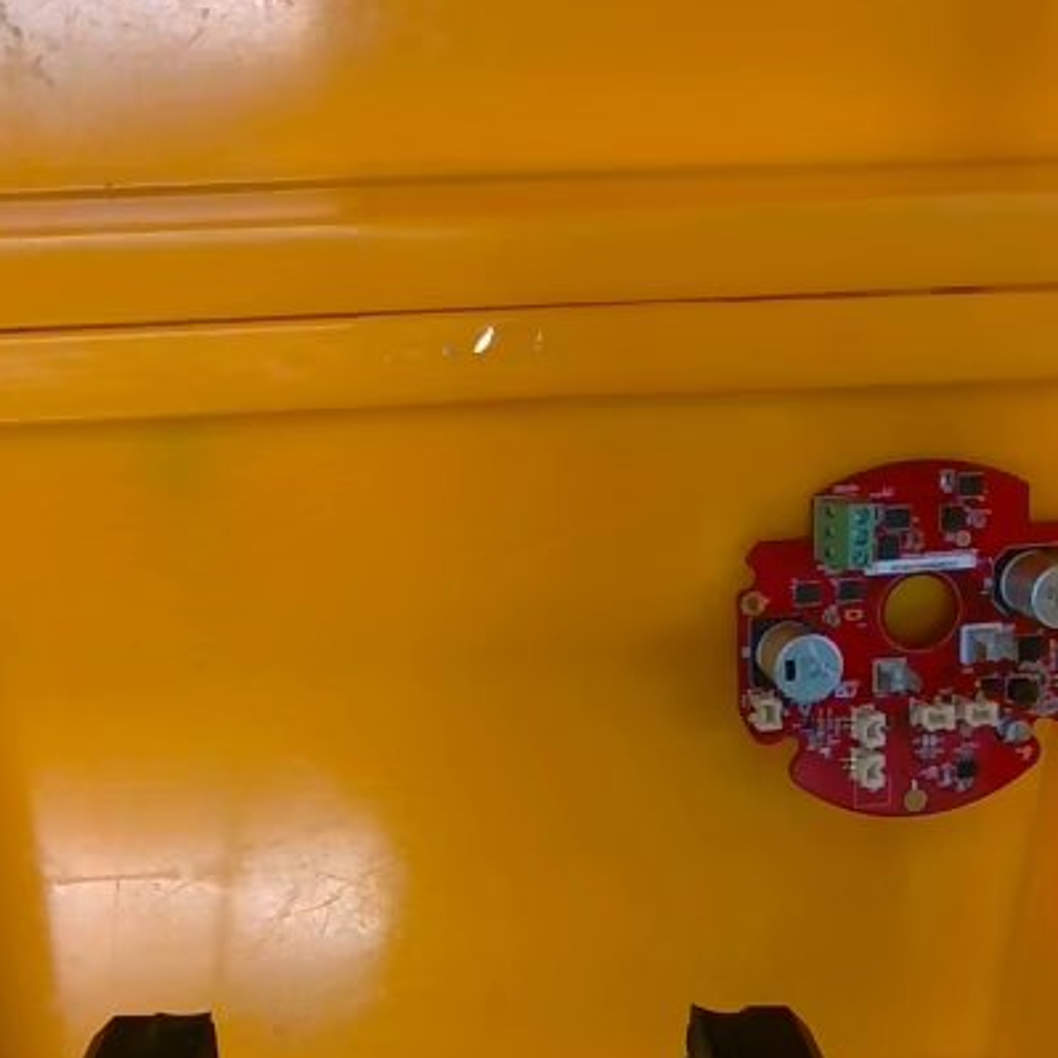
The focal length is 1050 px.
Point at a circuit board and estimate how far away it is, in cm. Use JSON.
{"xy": [841, 645], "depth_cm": 25.7}
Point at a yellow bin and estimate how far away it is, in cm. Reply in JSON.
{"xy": [324, 369], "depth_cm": 17.4}
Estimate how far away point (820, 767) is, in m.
0.263
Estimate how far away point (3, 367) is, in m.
0.174
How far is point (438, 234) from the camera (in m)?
0.167
